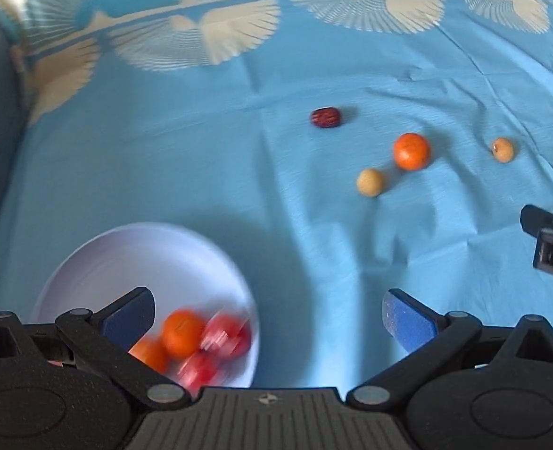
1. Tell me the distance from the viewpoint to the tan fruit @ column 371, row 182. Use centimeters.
30.3 cm
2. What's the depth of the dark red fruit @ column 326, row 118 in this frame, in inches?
13.7 in
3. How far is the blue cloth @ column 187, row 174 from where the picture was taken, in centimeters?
34.1 cm
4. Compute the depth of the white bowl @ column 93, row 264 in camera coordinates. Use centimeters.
27.8 cm
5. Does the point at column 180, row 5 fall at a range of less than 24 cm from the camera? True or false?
false
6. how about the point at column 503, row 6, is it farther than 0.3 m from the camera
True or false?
true
